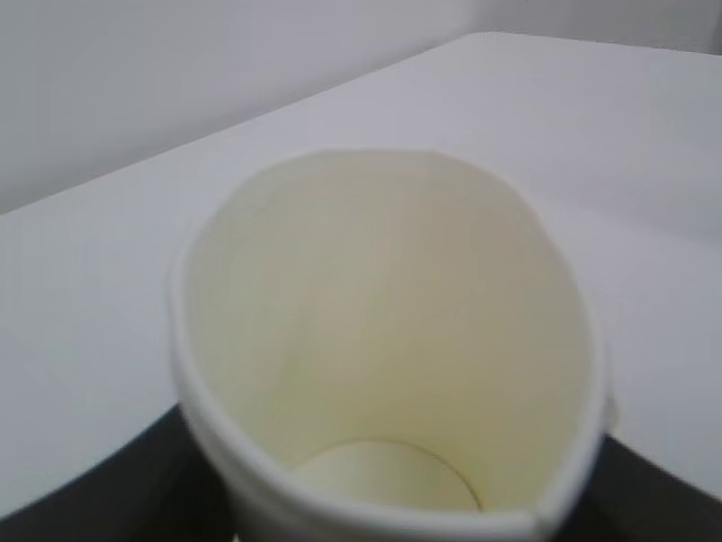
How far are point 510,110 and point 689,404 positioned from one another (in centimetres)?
27.4

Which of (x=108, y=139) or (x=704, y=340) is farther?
(x=108, y=139)

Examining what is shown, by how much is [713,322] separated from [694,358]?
0.92 inches

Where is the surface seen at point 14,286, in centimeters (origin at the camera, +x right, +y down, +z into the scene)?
(-14.8, 1.4, 24.0)

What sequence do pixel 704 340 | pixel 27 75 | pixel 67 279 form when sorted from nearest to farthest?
pixel 704 340 → pixel 67 279 → pixel 27 75

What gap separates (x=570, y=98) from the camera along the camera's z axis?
417mm

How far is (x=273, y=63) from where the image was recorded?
0.429 metres

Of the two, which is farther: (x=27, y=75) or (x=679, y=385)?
(x=27, y=75)

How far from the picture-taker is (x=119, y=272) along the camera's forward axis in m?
0.245

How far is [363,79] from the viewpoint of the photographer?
48.3 cm

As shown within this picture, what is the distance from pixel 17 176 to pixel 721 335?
353 mm

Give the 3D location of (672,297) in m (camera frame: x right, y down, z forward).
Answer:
(0.120, 0.017, 0.215)

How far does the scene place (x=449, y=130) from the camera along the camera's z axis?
374 mm

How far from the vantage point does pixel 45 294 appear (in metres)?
0.234

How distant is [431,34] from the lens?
0.574 metres

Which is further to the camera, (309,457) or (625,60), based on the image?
(625,60)

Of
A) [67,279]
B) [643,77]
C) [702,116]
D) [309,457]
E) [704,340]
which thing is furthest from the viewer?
[643,77]

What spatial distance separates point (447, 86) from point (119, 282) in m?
0.316

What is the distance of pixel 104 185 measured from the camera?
319mm

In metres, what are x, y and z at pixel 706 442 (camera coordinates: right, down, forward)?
(0.099, 0.054, 0.161)

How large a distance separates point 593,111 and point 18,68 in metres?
0.357

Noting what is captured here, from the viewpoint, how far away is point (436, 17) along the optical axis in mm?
570

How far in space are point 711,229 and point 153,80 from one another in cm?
32.7
